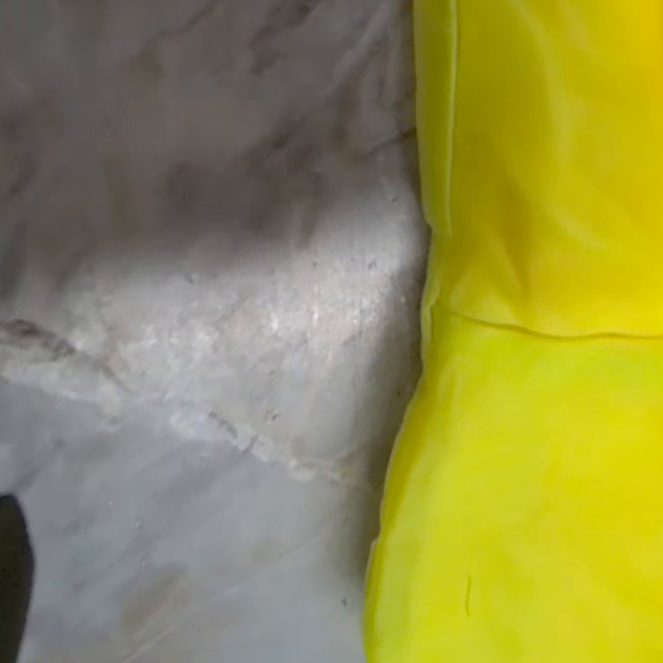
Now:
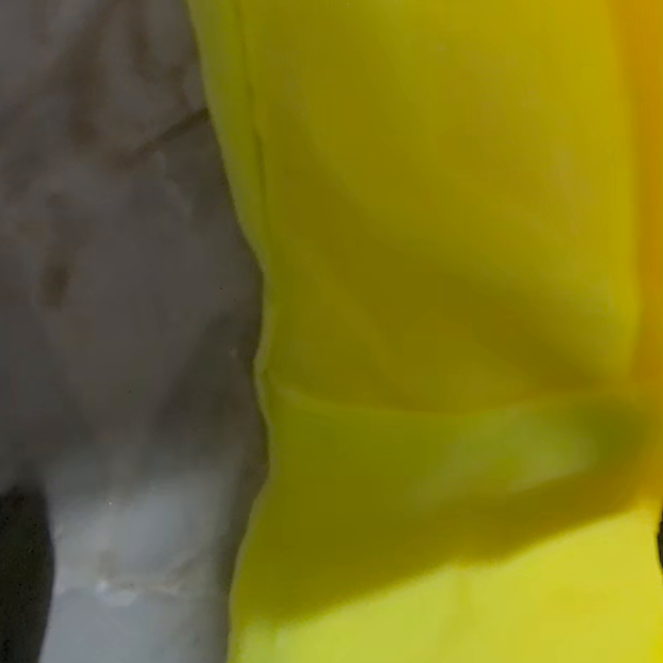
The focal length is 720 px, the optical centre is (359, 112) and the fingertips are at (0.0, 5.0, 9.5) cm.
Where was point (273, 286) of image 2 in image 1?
[449, 243]
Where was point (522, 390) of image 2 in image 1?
[602, 329]
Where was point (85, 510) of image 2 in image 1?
[293, 401]
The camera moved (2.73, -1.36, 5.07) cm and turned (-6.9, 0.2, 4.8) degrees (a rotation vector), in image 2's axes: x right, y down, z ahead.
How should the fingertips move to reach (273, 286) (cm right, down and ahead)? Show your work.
In image 1: (449, 243)
Lens distortion: small
Without the rotation = (449, 243) rotated by (6.9, -0.2, -4.8) degrees = (452, 147)
Parallax in x = 452 - 273 = 179 px
Pixels from centre = 452 - 359 = 93 px
Depth = (focal length × move right - pixels from centre × move ahead) / parallax = (720 × 2.73 - 93 × 5.07) / 179 = (1965.6 - 471.51) / 179 = 1494.09 / 179 = 8.3 cm
Right of the camera = (x - centre x) × depth / focal length = (273 - 359) × 8.3 / 720 = -1.0 cm
Down from the camera = (y - centre y) × depth / focal length = (286 - 112) × 8.3 / 720 = 2.0 cm
From the fingertips = (right, down, depth) - fingertips = (-1.0, 2.0, 8.3) - (0.0, 5.0, 9.5) = (-1.0, -3.0, -1.2) cm
Would closing now pinch that exact spot? no
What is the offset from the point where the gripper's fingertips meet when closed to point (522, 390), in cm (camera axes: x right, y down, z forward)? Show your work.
In image 1: (602, 329)
Lens distortion: small
Without the rotation = (602, 329) rotated by (6.9, -0.2, -4.8) degrees = (606, 217)
Parallax in y = 217 - 390 = -173 px
Pixels from centre = 217 - 112 = 105 px
Depth = (focal length × move down - pixels from centre × move ahead) / parallax = (720 × (-1.36) - 105 × 5.07) / (-173) = (-979.2 - 532.35) / (-173) = -1511.55 / (-173) = 8.7 cm
Right of the camera ≈ 2.0 cm
Down from the camera ≈ 3.2 cm
From the fingertips = (right, down, depth) - fingertips = (2.0, 3.2, 8.7) - (0.0, 5.0, 9.5) = (2.0, -1.8, -0.8) cm
Would closing now pinch that exact spot? no
